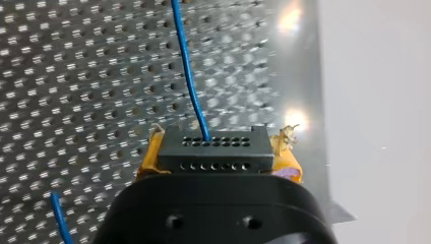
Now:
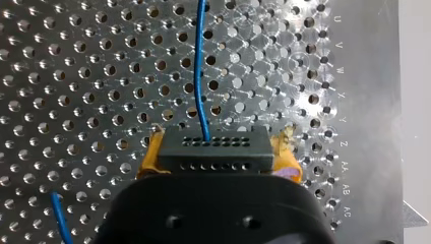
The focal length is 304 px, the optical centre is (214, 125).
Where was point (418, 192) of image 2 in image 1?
[348, 192]
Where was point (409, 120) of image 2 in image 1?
[335, 132]
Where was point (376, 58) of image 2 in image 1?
[303, 83]
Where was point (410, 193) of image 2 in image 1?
[341, 193]
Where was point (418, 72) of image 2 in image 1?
[339, 93]
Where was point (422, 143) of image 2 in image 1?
[348, 151]
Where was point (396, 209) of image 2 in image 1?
[328, 207]
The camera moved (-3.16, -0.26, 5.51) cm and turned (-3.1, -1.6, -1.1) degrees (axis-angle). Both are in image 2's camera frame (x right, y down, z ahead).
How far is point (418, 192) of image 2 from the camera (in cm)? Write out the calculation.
In image 1: (348, 192)
Lens distortion: small
With the camera's turn undone = (348, 192) rotated by (3.1, 1.6, 1.1) degrees = (356, 178)
Shift in x = 356 - 418 = -62 px
Pixels from centre = 356 - 214 = 142 px
Depth = (focal length * move right - pixels from centre * move ahead) / shift = (304 * (-3.16) - 142 * 5.51) / (-62) = (-960.64 - 782.42) / (-62) = -1743.06 / (-62) = 28.1 cm
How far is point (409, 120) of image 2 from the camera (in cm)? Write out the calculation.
In image 1: (335, 132)
Lens distortion: small
With the camera's turn undone = (335, 132) rotated by (3.1, 1.6, 1.1) degrees = (345, 118)
Shift in x = 345 - 409 = -64 px
Pixels from centre = 345 - 214 = 131 px
Depth = (focal length * move right - pixels from centre * move ahead) / shift = (304 * (-3.16) - 131 * 5.51) / (-64) = (-960.64 - 721.81) / (-64) = -1682.45 / (-64) = 26.3 cm
